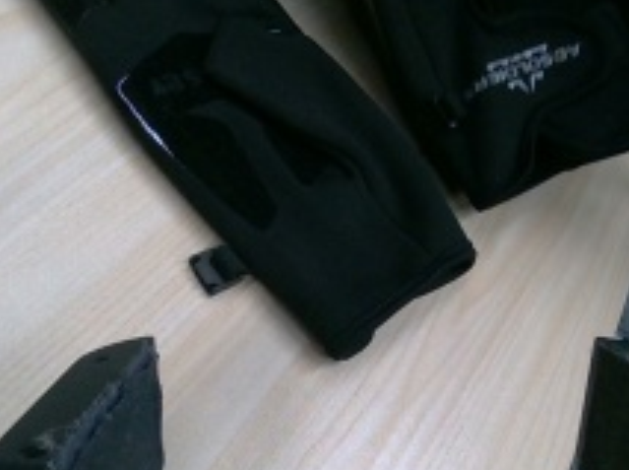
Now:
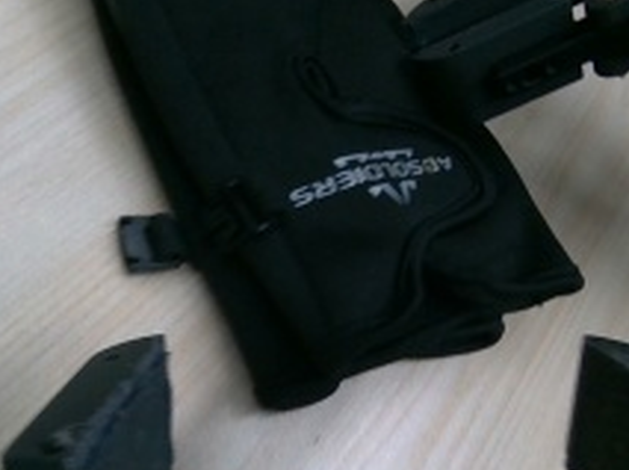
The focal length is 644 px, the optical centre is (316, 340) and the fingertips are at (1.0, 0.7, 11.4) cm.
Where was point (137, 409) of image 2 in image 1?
[124, 411]
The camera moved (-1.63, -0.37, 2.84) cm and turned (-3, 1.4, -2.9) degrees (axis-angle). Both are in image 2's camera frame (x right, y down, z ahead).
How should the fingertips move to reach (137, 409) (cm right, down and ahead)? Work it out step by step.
Match in image 1: (124, 411)
Lens distortion: small
With the camera's turn undone = (124, 411) rotated by (3, -1.4, 2.9) degrees = (105, 367)
Shift in y = 367 - 409 = -42 px
Pixels from centre = 367 - 340 = 27 px
Depth = (focal length * move down - pixels from centre * move ahead) / shift = (644 * (-0.37) - 27 * 2.84) / (-42) = (-238.28 - 76.68) / (-42) = -314.96 / (-42) = 7.5 cm
Right of the camera = (x - centre x) * depth / focal length = (137 - 316) * 7.5 / 644 = -2.1 cm
Down from the camera = (y - centre y) * depth / focal length = (409 - 340) * 7.5 / 644 = 0.8 cm
Offset = (right, down, depth) - fingertips = (-2.1, 0.8, 7.5) - (1.0, 0.7, 11.4) = (-3.1, 0.1, -3.9) cm
Would closing now pinch that exact spot? maybe
